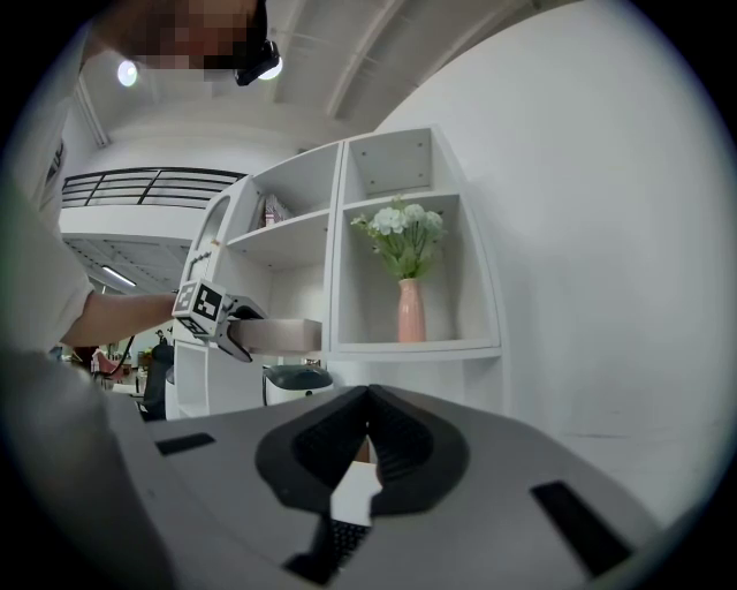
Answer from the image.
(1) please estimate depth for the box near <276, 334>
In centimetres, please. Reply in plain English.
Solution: The box near <276, 334> has a depth from the camera of 30.8 cm.
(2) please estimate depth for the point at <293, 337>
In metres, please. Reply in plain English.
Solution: In camera coordinates, the point at <293, 337> has a depth of 0.305 m.
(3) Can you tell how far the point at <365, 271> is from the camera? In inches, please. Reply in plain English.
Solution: From the viewpoint of this photo, the point at <365, 271> is 20.8 in away.
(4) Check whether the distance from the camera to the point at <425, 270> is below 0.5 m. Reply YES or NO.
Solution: YES
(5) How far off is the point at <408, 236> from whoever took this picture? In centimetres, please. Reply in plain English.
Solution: The estimated depth of the point at <408, 236> from the camera is 33.3 cm.
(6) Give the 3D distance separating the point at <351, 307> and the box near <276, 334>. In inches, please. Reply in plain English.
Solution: As the crow flies, the point at <351, 307> to the box near <276, 334> is 6.5 in.
